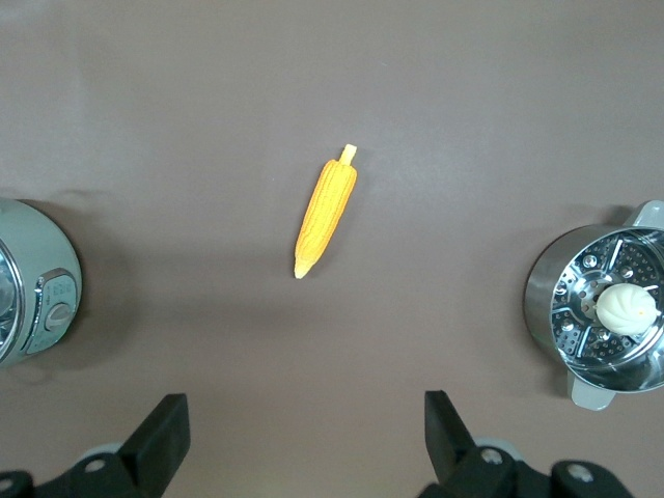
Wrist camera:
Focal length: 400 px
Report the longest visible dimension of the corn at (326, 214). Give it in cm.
Approx. 21.3 cm.
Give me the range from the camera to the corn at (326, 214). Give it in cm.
Approx. 58.0 cm.
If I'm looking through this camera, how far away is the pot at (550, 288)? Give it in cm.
Approx. 56.8 cm.
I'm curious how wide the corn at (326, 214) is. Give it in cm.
Approx. 5.1 cm.
